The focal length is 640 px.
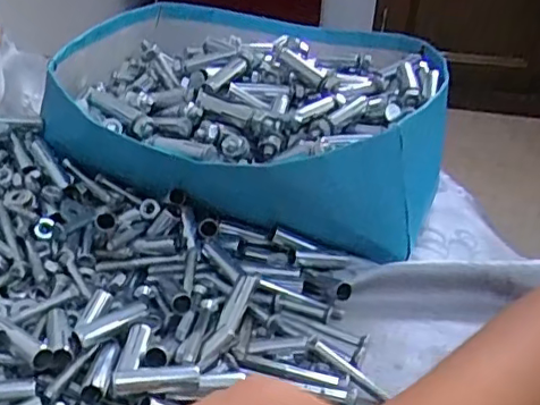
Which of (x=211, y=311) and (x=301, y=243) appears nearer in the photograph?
(x=211, y=311)

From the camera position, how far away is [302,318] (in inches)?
14.39

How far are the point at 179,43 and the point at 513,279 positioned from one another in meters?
0.374

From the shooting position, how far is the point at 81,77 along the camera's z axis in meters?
0.493

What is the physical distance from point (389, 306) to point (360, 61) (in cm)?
20.8

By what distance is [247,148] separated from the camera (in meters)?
0.386

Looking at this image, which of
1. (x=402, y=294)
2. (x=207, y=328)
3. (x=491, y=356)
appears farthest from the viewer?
(x=402, y=294)

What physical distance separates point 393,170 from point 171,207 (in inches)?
5.43

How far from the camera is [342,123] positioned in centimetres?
41.5

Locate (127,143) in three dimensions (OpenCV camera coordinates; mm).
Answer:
(-86, -36, 383)

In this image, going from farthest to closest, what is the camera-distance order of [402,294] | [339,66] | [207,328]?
1. [339,66]
2. [402,294]
3. [207,328]

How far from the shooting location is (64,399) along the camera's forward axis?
0.979 feet

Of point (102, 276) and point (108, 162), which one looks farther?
point (108, 162)

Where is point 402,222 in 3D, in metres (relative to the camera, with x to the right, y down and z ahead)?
(0.085, 0.013, 0.419)

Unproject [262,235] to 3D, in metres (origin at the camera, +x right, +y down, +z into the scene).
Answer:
(-0.005, 0.021, 0.419)

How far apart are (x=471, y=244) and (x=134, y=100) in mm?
248

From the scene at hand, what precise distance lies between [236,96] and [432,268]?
0.530ft

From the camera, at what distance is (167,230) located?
40.0cm

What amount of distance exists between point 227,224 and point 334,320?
0.094 meters

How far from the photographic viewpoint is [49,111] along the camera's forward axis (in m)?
0.427

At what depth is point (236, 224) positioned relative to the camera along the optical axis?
1.358 feet

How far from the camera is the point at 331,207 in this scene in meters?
0.391

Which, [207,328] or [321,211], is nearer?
[207,328]
